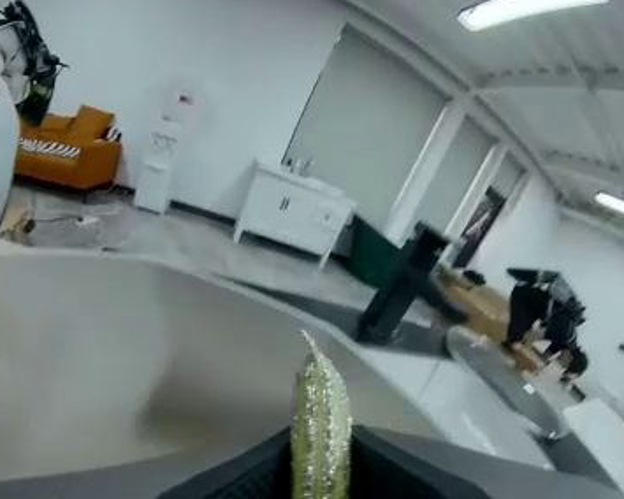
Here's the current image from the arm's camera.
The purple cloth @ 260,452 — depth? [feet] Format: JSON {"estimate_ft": null}
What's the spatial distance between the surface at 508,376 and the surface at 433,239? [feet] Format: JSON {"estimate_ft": 1.2}
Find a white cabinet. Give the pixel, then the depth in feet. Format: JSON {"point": [299, 211], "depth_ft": 8.9}
